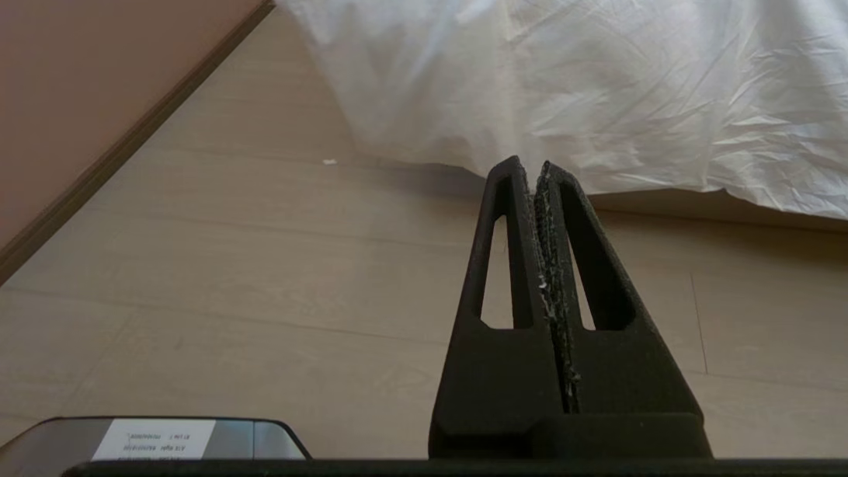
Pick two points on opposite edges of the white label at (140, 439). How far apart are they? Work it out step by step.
Real size ≈ 9.7 cm
Edge pixels: (102, 439), (208, 439)
Apparent size = 208 − 102 = 106 px
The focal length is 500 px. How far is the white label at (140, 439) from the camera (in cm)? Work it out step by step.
Distance from the camera = focal length × real size ÷ apparent size = 500 × 9.7 ÷ 106 = 45.8 cm
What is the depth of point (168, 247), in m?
0.94
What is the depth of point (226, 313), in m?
0.84
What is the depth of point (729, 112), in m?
0.66
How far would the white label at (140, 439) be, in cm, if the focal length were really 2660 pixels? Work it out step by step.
Distance from the camera = focal length × real size ÷ apparent size = 2660 × 9.7 ÷ 106 = 243.4 cm
